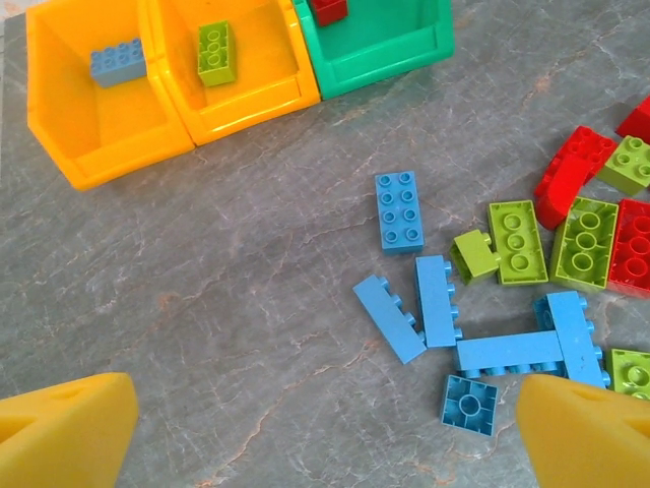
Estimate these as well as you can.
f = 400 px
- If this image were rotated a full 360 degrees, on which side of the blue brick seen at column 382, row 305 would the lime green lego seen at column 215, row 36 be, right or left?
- Left.
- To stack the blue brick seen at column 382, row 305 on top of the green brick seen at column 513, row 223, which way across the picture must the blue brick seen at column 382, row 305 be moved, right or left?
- Right.
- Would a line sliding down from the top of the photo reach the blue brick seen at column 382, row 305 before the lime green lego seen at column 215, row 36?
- No.
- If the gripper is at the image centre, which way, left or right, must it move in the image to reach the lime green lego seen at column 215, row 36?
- Left.
